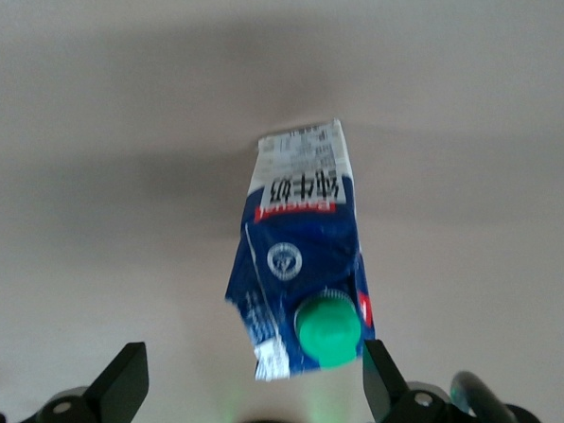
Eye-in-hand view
Q: The spot at pixel [503, 102] or the carton located at [301, 259]: which one is nearer the camera?
A: the carton located at [301, 259]
Q: Please estimate how far the carton located at [301, 259] lies from the spot at pixel [155, 51]. (Unit: centimeters) Round it.
A: 23 cm
Q: distance the spot at pixel [503, 102] and the spot at pixel [511, 61]
(Unit: centimeters) Round it.
A: 3 cm
